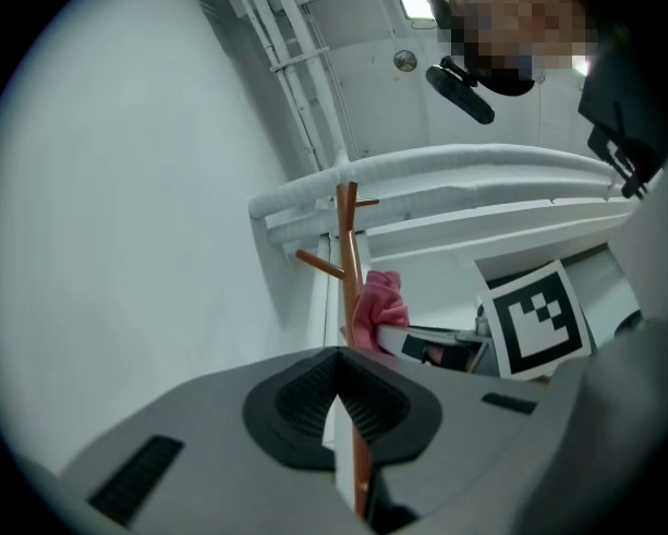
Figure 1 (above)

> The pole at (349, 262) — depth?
251 millimeters
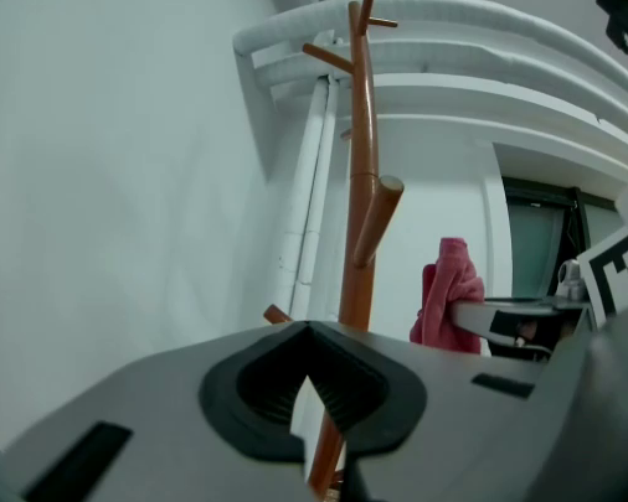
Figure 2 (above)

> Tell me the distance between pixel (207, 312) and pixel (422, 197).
933 millimeters
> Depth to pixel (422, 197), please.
674 millimeters
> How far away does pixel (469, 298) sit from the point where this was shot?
151 millimeters
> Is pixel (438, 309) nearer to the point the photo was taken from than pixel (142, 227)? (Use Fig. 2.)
yes
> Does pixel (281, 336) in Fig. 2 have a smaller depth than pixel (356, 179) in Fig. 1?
yes
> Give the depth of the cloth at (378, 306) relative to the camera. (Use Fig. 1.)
180 millimeters
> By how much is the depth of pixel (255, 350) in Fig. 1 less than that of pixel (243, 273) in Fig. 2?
174 millimeters
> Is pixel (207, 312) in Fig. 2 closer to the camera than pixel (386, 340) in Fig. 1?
no
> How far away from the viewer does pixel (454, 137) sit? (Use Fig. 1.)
1172 millimeters
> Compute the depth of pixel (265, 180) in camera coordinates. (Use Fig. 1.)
883 millimeters
